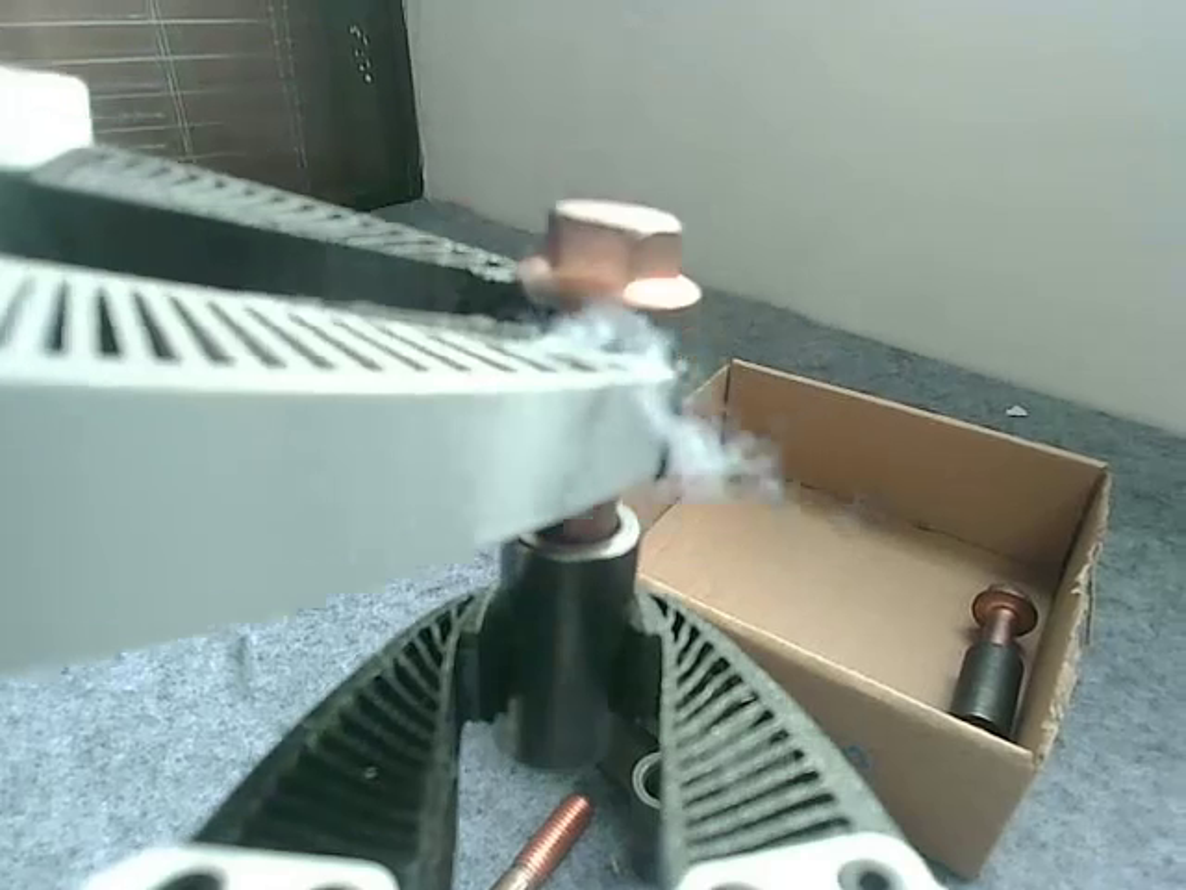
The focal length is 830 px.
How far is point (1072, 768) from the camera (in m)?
0.25
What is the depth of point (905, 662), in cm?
28.4
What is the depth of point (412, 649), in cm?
10.4
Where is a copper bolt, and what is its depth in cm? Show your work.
Position in the image: (1003, 610)
Edge pixels: (980, 624), (1031, 599)
Apparent span = sqrt((1031 - 980)^2 + (624 - 599)^2) = 57 px
Actual span: about 1.9 cm
Distance = focal length * actual span / apparent span = 830 * 1.9 / 57 = 27.7 cm
